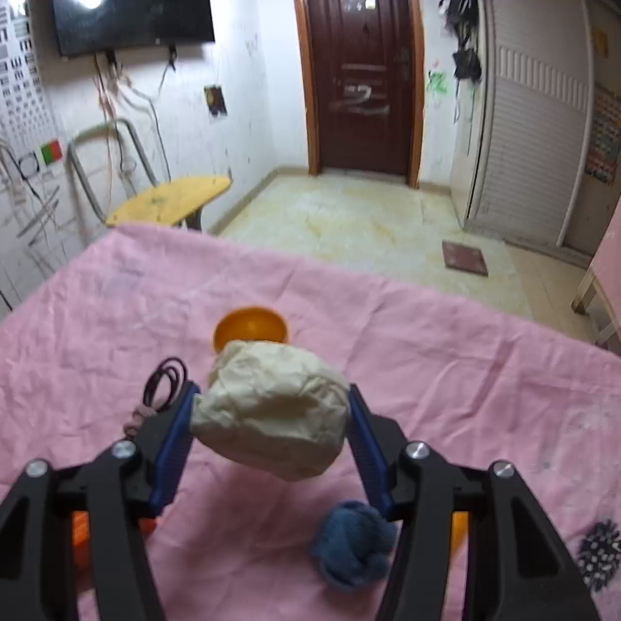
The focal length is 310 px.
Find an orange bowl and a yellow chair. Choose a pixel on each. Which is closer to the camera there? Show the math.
Orange bowl: pixel (251, 327), depth ≈ 17.5 cm
Yellow chair: pixel (169, 201), depth ≈ 88.5 cm
Compare the depths: 17.5 < 88.5
Closer to the camera: orange bowl
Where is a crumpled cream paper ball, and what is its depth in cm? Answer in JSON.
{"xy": [272, 410], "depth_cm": 9.2}
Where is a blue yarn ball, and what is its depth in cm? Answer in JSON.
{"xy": [353, 546], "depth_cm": 8.3}
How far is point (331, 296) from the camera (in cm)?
20.1
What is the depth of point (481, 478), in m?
0.063
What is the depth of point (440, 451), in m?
0.123
